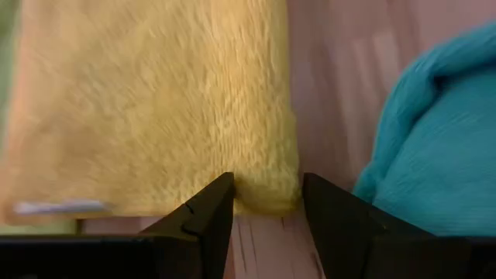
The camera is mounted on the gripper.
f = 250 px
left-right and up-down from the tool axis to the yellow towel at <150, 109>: 6 cm left / 3 cm up
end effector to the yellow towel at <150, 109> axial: 3 cm
